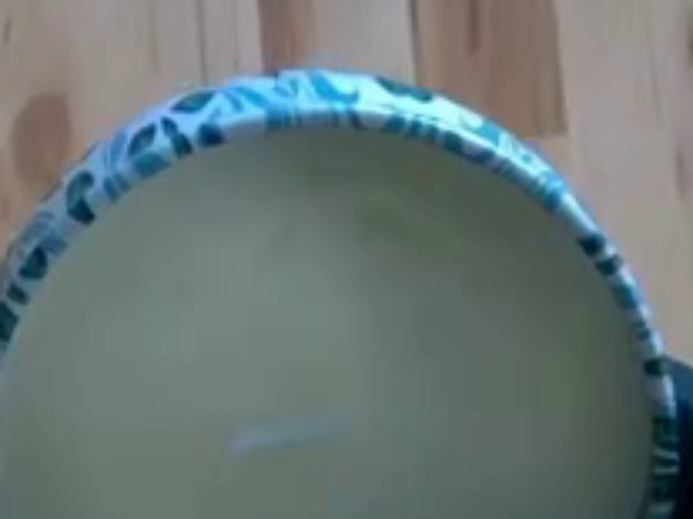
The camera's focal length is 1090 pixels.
Q1. distance camera the spot at pixel <580, 1>
(A) 33.2 centimeters (B) 23.2 centimeters
A1. (A)

Q2. i need the depth for the spot at pixel <172, 182>
(A) 8.6 centimeters (B) 16.9 centimeters
A2. (A)

Q3. depth of the spot at pixel <460, 436>
(A) 9.5 centimeters (B) 15.9 centimeters
A3. (A)

